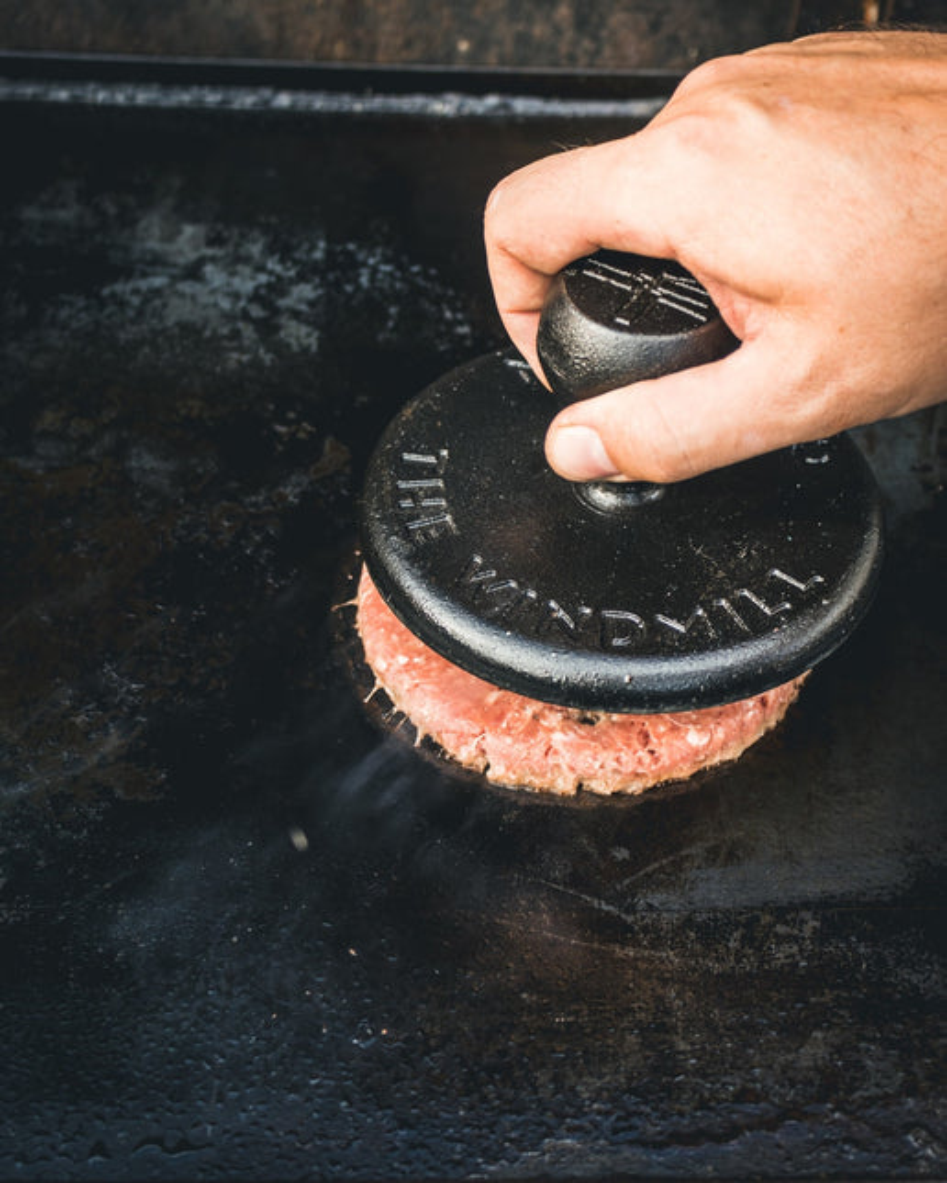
the press knob @ (624, 340) depth from viewpoint (cm):
35.5
line length the press knob @ (624, 340) to the ground meat patty @ (549, 729) (cm):
11.6
point (120, 393) camera distance (cm):
50.3
the ground meat patty @ (549, 729) depth estimate (cm):
41.8
camera range to point (250, 672) (cm):
43.6
the cast iron burger press @ (613, 541) z distance from camera (cm):
40.8
point (267, 562) distance from lens (cm):
46.2
3D dist the cast iron burger press @ (613, 541) to point (250, 672) (cm):
11.2
